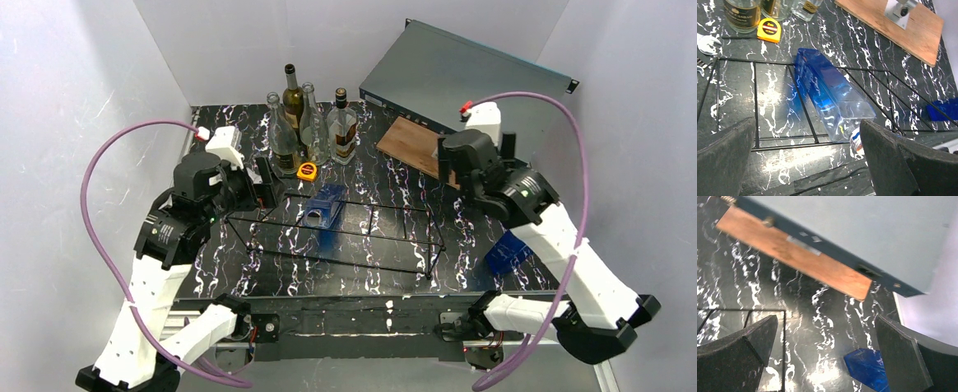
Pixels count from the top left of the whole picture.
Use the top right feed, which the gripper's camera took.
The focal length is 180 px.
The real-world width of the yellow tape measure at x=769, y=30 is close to 5.8cm.
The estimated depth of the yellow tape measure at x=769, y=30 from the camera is 44.9cm.
